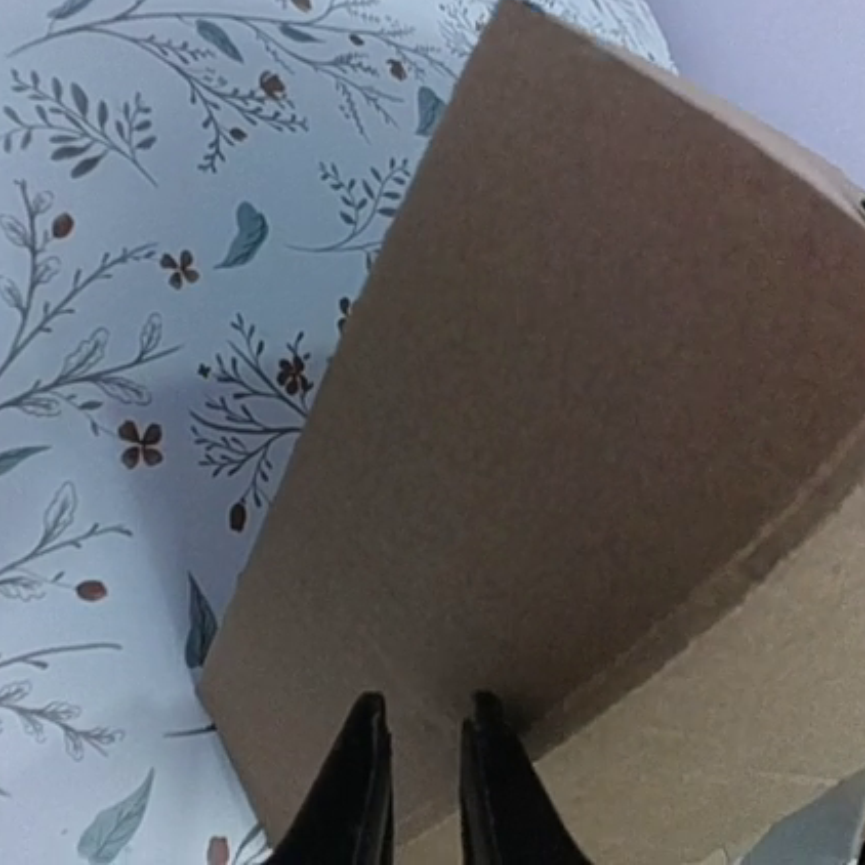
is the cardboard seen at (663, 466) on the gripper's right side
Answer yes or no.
yes

